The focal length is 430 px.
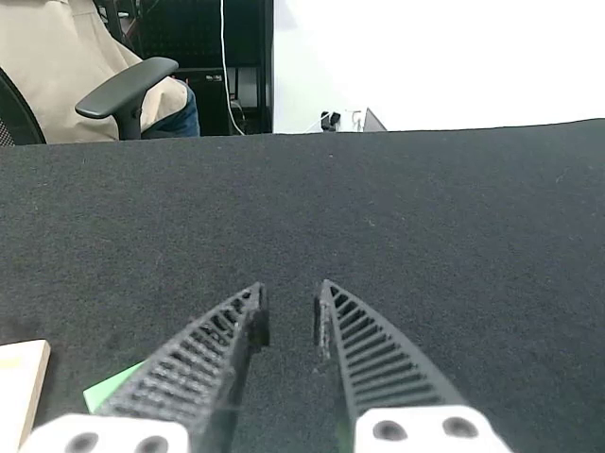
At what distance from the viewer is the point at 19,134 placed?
452 millimetres

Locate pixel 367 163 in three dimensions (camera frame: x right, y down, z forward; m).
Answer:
(0.064, -0.052, 0.393)

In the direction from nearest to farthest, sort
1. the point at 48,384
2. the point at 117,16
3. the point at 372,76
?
1. the point at 48,384
2. the point at 117,16
3. the point at 372,76

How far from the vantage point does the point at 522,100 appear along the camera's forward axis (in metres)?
0.941

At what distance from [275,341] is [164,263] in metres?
0.098

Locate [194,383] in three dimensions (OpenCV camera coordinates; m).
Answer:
(-0.021, 0.033, 0.088)

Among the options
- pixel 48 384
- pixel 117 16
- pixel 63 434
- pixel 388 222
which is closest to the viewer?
pixel 63 434

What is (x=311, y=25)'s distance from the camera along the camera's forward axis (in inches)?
44.77

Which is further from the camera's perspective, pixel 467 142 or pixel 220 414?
pixel 467 142

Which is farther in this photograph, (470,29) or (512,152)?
(470,29)

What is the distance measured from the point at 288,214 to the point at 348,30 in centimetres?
90.9

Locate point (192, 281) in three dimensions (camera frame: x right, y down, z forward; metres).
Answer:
(-0.068, 0.040, 0.278)

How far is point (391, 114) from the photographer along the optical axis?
1.128 m

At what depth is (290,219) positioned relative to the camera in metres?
0.329

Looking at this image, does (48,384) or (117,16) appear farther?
(117,16)

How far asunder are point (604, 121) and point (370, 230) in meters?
0.338

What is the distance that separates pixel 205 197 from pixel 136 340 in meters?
0.137

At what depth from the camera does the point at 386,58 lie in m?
1.075

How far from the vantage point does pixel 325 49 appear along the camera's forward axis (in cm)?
115.7

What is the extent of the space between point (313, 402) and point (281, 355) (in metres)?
0.032

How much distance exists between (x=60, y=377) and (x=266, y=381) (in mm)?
108

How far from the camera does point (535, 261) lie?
299 millimetres

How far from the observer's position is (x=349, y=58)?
1.135 m
